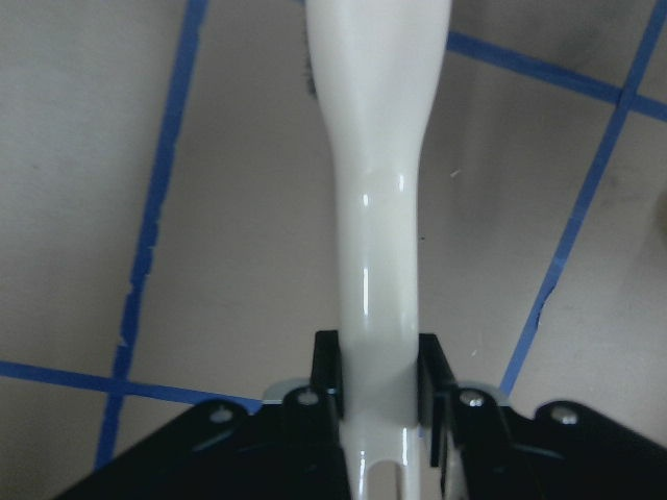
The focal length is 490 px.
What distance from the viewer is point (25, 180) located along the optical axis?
249 millimetres

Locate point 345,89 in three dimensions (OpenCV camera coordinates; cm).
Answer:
(0.1, -4.3, 13.2)

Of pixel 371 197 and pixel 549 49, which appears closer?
pixel 371 197

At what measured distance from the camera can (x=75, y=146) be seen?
0.813ft

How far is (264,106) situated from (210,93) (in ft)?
0.092

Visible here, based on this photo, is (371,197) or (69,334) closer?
(371,197)

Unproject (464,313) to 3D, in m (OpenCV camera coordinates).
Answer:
(0.077, 0.041, 0.307)

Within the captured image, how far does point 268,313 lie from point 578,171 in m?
0.204

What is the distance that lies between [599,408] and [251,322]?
253 millimetres

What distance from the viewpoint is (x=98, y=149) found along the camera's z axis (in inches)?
9.82

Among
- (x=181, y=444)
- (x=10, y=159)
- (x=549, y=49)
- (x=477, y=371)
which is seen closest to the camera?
(x=181, y=444)

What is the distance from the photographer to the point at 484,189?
0.938ft

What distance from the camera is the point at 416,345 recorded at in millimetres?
142

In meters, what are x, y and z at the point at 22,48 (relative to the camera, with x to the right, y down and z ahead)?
(-0.153, -0.096, 0.232)

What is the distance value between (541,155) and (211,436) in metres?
0.254

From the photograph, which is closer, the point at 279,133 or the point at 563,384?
the point at 279,133

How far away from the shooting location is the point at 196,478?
89mm

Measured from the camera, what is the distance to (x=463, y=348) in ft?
1.032

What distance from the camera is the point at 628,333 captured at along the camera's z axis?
1.084 feet

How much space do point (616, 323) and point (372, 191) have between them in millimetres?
268

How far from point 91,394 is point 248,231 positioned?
0.445ft

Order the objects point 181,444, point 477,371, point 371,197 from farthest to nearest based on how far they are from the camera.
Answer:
point 477,371 → point 371,197 → point 181,444

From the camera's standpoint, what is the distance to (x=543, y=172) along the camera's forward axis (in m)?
0.288
